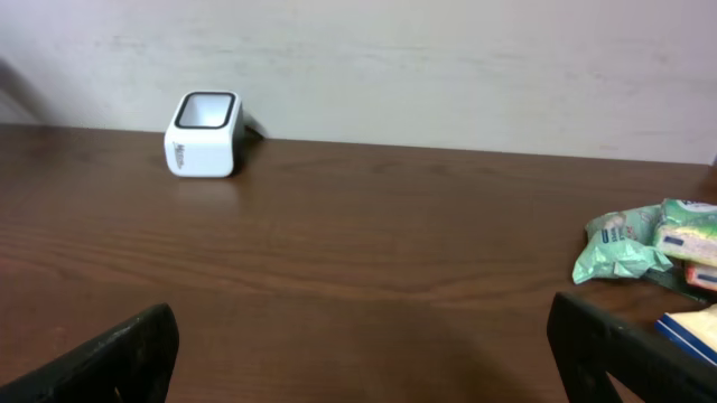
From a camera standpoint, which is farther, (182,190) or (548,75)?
(548,75)

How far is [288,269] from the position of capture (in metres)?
0.351

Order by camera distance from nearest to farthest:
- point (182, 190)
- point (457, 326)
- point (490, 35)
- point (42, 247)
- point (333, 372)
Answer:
point (333, 372), point (457, 326), point (42, 247), point (182, 190), point (490, 35)

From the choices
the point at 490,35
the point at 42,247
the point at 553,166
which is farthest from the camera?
the point at 553,166

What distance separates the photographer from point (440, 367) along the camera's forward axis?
0.267 meters

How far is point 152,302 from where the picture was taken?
31.0 centimetres

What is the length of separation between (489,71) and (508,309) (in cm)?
37.9

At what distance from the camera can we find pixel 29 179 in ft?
1.574

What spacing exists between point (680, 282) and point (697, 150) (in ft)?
1.278

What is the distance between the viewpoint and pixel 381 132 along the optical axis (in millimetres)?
610

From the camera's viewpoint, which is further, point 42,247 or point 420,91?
point 420,91

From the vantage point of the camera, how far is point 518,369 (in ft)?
0.876

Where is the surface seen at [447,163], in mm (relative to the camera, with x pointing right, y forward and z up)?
(143, 564, 56)

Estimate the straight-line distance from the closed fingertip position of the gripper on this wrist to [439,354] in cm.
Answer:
21.0

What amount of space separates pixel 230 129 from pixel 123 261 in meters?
0.210

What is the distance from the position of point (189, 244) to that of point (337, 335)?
0.192 m

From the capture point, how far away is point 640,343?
0.069 m

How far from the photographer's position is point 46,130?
628 millimetres

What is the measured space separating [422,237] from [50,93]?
0.664m

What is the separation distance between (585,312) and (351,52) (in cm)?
52.8

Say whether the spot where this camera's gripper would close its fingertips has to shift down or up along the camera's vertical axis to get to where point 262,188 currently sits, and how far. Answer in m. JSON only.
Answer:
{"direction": "up", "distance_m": 0.050}

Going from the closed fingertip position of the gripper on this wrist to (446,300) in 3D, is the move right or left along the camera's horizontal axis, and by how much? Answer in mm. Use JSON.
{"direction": "right", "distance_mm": 81}

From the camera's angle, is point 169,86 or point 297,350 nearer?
point 297,350

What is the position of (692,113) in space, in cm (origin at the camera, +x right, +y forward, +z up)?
(52.6, 56.2, 13.5)

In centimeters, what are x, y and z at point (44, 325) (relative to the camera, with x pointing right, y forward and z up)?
(-24.7, 28.6, -10.0)

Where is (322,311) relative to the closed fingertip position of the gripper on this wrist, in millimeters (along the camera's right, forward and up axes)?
(-28, 213, -60)

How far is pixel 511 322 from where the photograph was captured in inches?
11.95
